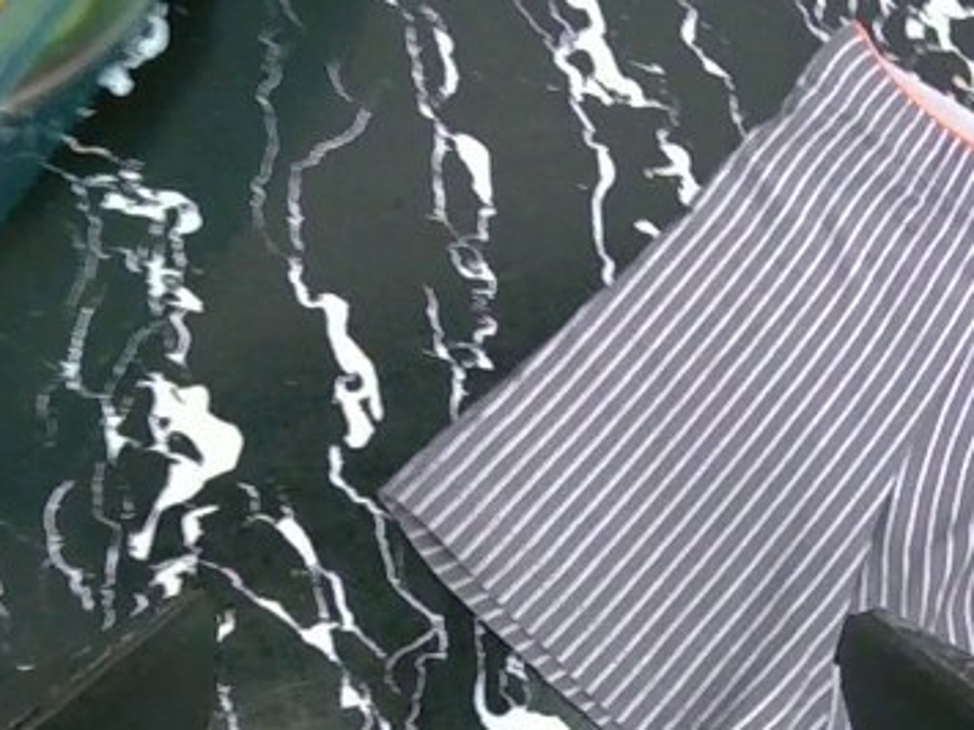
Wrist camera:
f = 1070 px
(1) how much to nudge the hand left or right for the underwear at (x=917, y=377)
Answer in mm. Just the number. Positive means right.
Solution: 124
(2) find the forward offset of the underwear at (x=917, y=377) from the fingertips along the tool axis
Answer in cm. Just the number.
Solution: 17.7
